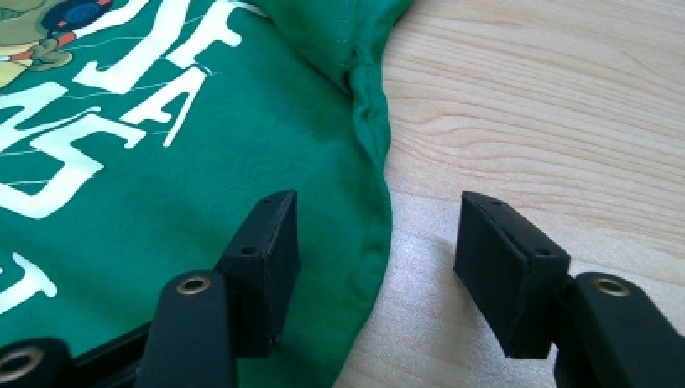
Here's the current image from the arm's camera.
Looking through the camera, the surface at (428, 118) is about 13.8 cm away.
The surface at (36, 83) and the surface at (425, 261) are 16.8 cm apart.
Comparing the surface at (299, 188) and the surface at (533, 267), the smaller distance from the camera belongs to the surface at (533, 267).
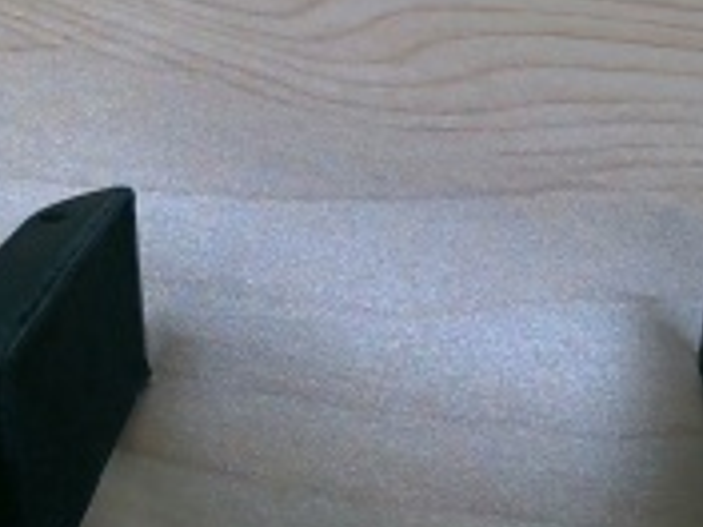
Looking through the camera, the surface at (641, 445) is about 10.1 cm away.
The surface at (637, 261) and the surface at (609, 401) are 1.9 cm apart.
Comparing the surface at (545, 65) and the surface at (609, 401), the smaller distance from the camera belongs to the surface at (609, 401).
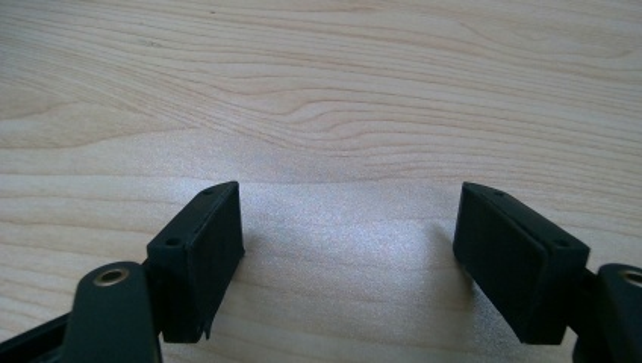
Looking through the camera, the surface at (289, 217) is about 10.9 cm away.
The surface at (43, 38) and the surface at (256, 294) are 16.4 cm apart.
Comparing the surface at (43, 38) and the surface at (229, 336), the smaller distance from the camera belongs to the surface at (229, 336).
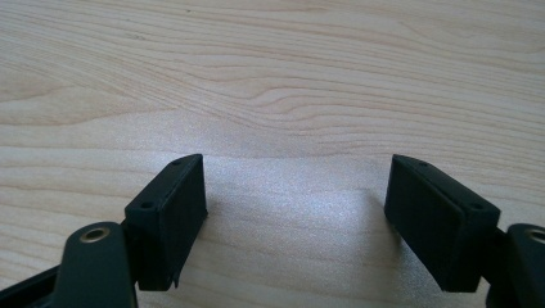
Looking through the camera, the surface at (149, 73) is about 13.9 cm away.
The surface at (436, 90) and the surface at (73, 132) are 16.8 cm apart.
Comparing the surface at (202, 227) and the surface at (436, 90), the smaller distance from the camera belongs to the surface at (202, 227).
